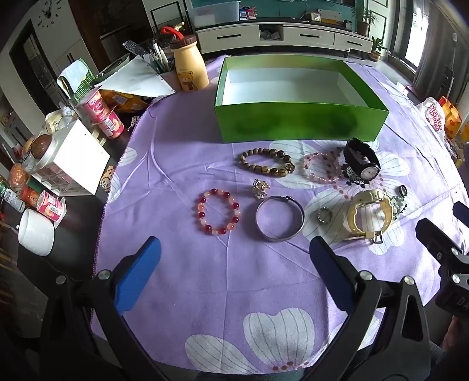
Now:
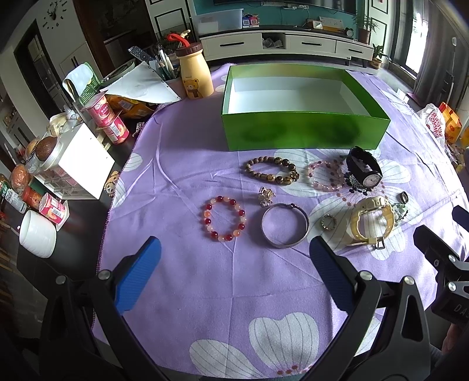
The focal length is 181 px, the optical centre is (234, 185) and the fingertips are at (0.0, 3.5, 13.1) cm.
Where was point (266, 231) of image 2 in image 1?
[261, 224]
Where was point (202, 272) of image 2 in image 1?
[197, 267]
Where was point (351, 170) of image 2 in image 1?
[349, 162]
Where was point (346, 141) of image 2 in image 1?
[343, 132]
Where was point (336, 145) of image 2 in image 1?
[332, 137]
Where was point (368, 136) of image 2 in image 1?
[365, 127]
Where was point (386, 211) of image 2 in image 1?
[384, 204]
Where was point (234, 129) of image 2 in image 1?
[228, 121]
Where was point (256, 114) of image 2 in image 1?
[249, 105]
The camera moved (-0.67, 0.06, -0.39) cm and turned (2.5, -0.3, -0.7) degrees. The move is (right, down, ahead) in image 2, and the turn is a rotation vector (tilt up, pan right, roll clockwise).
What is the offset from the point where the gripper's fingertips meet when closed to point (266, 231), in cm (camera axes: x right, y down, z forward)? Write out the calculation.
In image 1: (261, 224)
Lens distortion: small
With the camera's turn undone = (261, 224) rotated by (-2.5, 0.3, 0.7) degrees = (262, 233)
Shift in x = 262 - 266 = -4 px, too small to triangulate
Depth ≈ 21.2 cm
Right of the camera ≈ 3.9 cm
Down from the camera ≈ 5.5 cm
From the fingertips = (right, down, depth) - fingertips = (3.9, 5.5, 21.2) - (0.0, 3.5, 13.1) = (3.9, 2.0, 8.1) cm
Between the fingers? no
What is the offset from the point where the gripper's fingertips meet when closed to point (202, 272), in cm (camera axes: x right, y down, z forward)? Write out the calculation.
In image 1: (197, 267)
Lens distortion: small
With the camera's turn undone = (197, 267) rotated by (-2.5, 0.3, 0.7) degrees = (196, 276)
Shift in x = 196 - 202 = -6 px, too small to triangulate
Depth ≈ 19.3 cm
Right of the camera ≈ -3.8 cm
Down from the camera ≈ 10.3 cm
From the fingertips = (right, down, depth) - fingertips = (-3.8, 10.3, 19.3) - (0.0, 3.5, 13.1) = (-3.8, 6.8, 6.2) cm
Between the fingers? no
